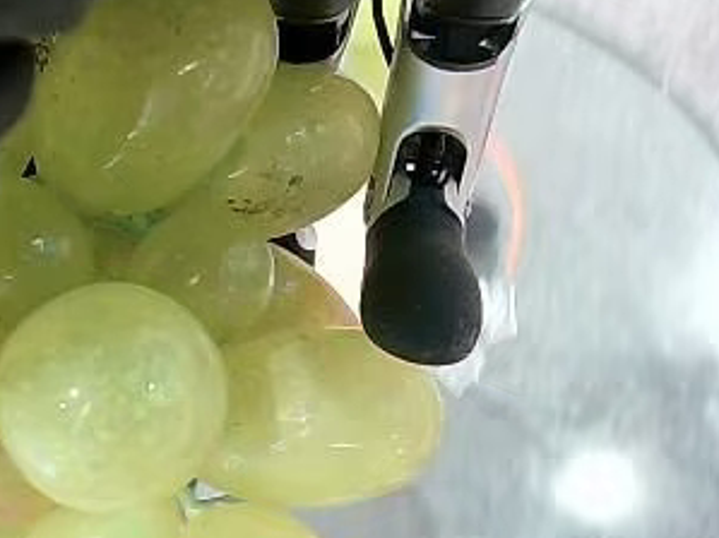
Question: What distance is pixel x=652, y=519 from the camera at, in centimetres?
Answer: I'd say 70.3 centimetres.

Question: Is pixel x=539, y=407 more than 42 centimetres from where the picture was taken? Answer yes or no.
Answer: Yes.

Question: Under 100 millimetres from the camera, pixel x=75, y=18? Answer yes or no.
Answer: Yes.

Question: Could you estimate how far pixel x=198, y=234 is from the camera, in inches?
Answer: The depth is 4.3 inches.

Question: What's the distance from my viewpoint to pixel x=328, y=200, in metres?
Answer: Roughly 0.121 metres.

